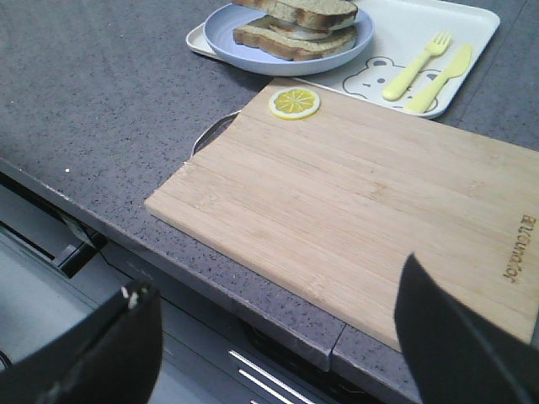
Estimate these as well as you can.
1. tool tip to the lemon slice, in tool frame
Report lengths in cm.
The move is 2.3cm right, 0.0cm up and 38.2cm forward.
2. What lateral correction lines the TCP up with the wooden cutting board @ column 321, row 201, in cm?
4.5cm right, roughly.
3. How far does the hand have to reach forward to get level with the wooden cutting board, in cm?
25.6cm along the approach axis.
